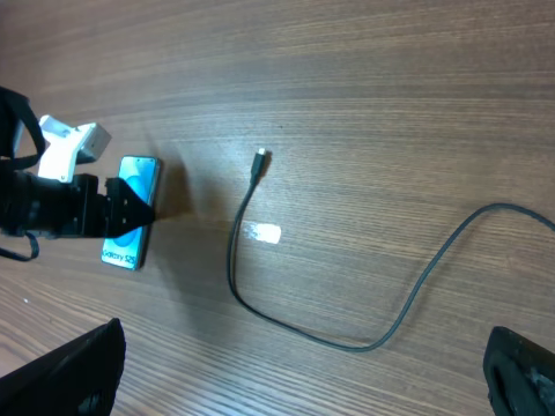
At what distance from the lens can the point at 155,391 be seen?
441mm

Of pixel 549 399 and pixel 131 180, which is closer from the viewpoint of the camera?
pixel 549 399

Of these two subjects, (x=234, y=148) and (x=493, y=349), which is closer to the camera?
(x=493, y=349)

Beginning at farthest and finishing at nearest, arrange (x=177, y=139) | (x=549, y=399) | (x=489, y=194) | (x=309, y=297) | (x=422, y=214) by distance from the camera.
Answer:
(x=177, y=139), (x=309, y=297), (x=422, y=214), (x=489, y=194), (x=549, y=399)

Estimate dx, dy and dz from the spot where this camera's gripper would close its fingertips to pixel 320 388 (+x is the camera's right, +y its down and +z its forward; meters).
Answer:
(0.034, 0.135, 0.254)

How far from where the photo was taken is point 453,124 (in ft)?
1.071

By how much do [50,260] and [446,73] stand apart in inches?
22.78

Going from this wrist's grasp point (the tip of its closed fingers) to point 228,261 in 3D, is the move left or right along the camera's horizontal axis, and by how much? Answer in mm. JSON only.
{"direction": "left", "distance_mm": 60}

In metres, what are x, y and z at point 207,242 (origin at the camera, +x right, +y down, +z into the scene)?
(-0.079, 0.039, 0.438)

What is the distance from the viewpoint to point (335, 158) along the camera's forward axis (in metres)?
0.376

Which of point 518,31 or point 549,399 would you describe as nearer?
point 549,399

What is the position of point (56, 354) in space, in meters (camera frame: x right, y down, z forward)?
(-0.044, 0.029, 0.077)

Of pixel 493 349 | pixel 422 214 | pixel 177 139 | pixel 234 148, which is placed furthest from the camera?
pixel 177 139

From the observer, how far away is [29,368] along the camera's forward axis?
0.235 ft

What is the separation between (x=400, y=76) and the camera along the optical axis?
0.357 m

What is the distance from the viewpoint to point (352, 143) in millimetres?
371

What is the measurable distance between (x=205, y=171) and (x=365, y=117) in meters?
0.201

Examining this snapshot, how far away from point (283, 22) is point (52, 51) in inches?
17.75

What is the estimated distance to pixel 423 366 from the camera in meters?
0.309

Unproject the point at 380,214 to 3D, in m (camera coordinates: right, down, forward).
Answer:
(0.097, 0.006, 0.346)

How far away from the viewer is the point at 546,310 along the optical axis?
272 millimetres

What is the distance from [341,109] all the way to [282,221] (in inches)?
5.17

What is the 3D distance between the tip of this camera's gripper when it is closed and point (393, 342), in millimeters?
262

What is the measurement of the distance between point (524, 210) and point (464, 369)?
138mm

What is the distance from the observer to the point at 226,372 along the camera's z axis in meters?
0.400

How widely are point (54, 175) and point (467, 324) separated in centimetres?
41.8

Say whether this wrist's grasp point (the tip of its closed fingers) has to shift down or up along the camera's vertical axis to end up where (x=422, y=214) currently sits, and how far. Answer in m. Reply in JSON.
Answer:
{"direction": "up", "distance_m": 0.029}
